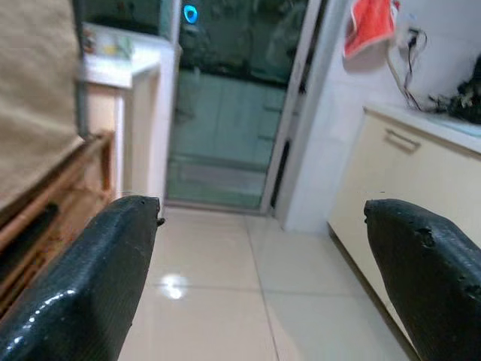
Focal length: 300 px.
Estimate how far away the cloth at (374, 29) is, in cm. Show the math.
Physical span ≈ 15.1 cm
Edges: (352, 26), (394, 33)
Span in the image = √((394 − 352)² + (33 − 26)²) = 43 px
Distance = focal length × physical span / span in the image = 300 × 15.1 / 43 = 105.3 cm
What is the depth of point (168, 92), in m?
1.206
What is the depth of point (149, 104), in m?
1.144
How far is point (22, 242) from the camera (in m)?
0.459
